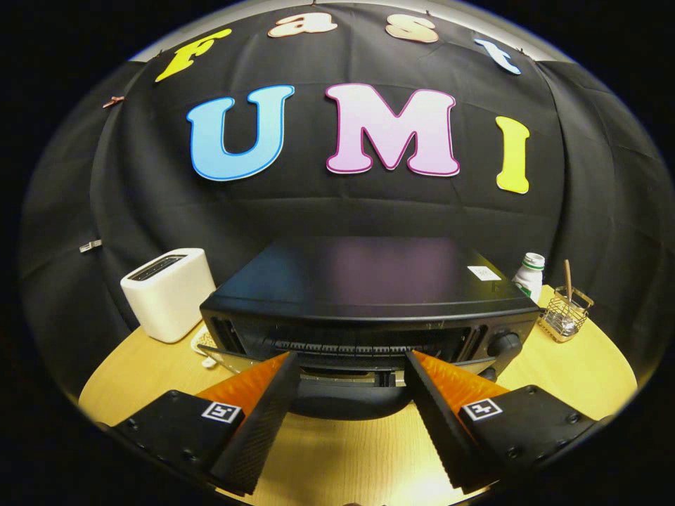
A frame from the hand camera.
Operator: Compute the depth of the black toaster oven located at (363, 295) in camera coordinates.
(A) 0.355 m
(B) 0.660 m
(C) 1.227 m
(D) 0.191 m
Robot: D
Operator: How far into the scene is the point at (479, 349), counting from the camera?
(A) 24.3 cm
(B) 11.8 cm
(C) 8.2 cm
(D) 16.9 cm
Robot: D
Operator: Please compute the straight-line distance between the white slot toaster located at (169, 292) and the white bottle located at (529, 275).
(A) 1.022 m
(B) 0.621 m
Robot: B
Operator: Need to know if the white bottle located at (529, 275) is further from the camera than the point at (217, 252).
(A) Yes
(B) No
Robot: B
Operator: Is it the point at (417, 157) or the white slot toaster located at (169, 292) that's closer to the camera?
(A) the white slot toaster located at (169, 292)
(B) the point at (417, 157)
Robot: A
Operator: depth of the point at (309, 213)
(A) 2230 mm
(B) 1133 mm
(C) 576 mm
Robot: C
